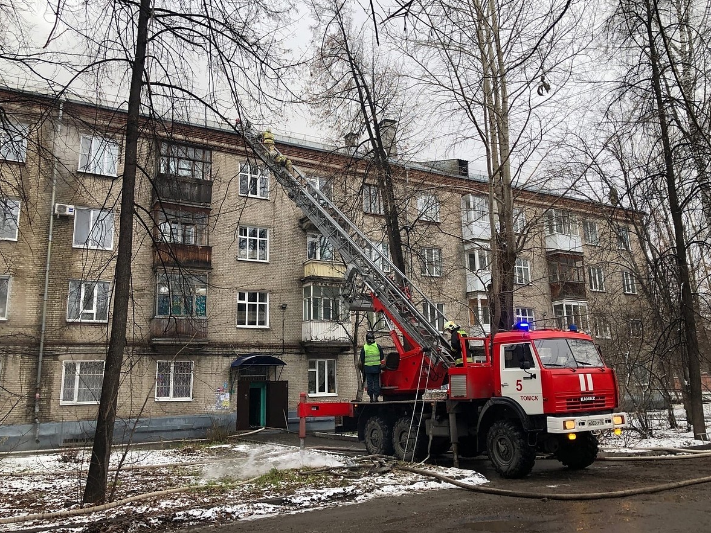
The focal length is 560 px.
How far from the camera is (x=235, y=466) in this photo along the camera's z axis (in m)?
12.3

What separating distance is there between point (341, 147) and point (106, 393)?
37.9ft

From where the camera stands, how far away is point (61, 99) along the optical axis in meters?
8.16

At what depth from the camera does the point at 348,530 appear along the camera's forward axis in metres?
6.83

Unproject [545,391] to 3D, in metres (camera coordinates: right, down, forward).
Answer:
(3.42, 2.26, 10.07)

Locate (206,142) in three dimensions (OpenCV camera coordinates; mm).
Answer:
(-3536, -2948, 13260)

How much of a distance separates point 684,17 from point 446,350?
9946 millimetres

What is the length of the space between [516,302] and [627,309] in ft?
34.1

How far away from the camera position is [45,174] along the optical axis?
8606mm

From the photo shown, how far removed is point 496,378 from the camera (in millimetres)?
11143

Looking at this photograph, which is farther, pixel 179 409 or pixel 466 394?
pixel 179 409

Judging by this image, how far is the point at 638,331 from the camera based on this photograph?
1897 centimetres

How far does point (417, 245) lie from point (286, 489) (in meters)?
11.8

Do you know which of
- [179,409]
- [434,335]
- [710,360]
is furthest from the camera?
[179,409]

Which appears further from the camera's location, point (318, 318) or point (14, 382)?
point (318, 318)

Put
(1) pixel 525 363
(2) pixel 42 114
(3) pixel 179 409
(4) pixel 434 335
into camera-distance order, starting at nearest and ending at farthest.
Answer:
(2) pixel 42 114
(1) pixel 525 363
(4) pixel 434 335
(3) pixel 179 409

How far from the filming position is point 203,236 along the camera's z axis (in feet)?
80.3

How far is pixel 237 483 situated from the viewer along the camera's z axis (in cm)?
965

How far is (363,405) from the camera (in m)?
14.0

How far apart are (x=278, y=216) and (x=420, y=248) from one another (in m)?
9.55

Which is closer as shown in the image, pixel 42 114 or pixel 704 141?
pixel 42 114

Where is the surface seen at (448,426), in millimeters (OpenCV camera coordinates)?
(1981, 3407, 11880)

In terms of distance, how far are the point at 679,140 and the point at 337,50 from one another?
10074 mm
